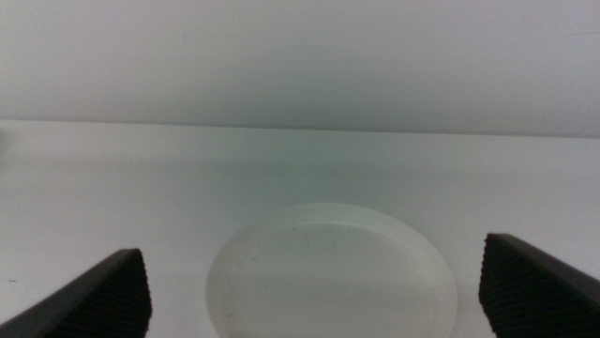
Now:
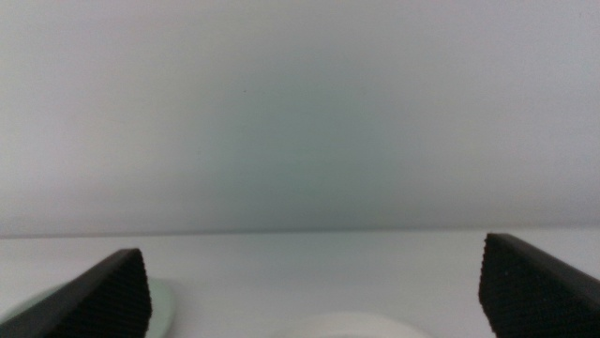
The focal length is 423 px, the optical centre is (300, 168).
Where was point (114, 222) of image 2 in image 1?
[92, 118]
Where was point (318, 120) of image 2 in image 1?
[317, 19]
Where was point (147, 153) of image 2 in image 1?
[128, 43]
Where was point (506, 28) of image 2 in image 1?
out of view
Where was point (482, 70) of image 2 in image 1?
out of view
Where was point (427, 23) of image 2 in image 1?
out of view
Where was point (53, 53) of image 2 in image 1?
out of view
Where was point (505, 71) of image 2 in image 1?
out of view
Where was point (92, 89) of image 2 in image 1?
out of view
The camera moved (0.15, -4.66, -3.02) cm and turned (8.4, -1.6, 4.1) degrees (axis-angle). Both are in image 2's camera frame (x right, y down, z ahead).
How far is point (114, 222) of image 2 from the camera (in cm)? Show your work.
Match in image 1: (92, 118)
Lens distortion: small
Without the rotation = (92, 118) rotated by (-8.4, 1.6, -4.1) degrees = (106, 195)
Shift in y = 195 − 222 = -27 px
Pixels from centre = 195 − 168 = 27 px
Depth = (focal length × move down − pixels from centre × move ahead) / shift = (423 × (-4.66) − 27 × (-3.02)) / (-27) = (-1971.18 − (-81.54)) / (-27) = -1889.64 / (-27) = 70.0 cm
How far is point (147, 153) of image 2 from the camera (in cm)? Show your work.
Match in image 1: (128, 43)
Lens distortion: small
Without the rotation = (128, 43) rotated by (-8.4, 1.6, -4.1) degrees = (140, 121)
Shift in y = 121 − 153 = -32 px
Pixels from centre = 121 − 168 = -47 px
Depth = (focal length × move down − pixels from centre × move ahead) / shift = (423 × (-4.66) − (-47) × (-3.02)) / (-32) = (-1971.18 − 141.94) / (-32) = -2113.12 / (-32) = 66.0 cm
